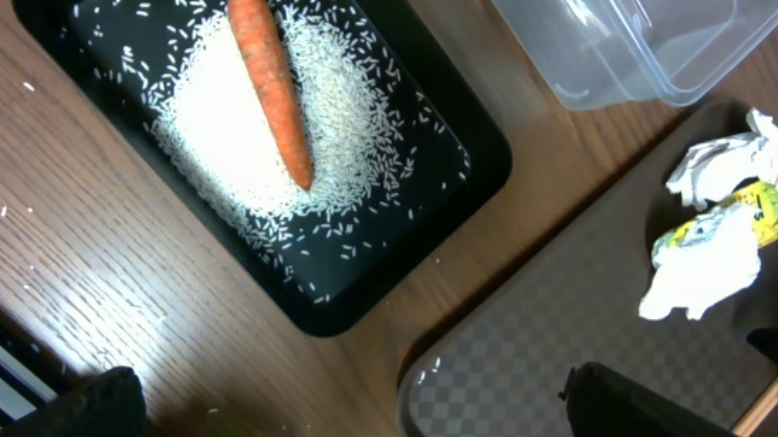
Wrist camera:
<question>To aim the TCP right at the orange carrot seen at (253,26), is that up or down in the image?</question>
<answer>Up.</answer>
<question>Estimate depth: the orange carrot seen at (253,26).</question>
<answer>Approx. 280 mm.</answer>
<question>To get my fingers lined up with the orange carrot seen at (253,26), which way and how far do I move sideways?</question>
<answer>Left by 61 mm.</answer>
<question>The black tray seen at (467,149), left or right of the fingertips, and how much?</question>
<answer>Right by 85 mm.</answer>
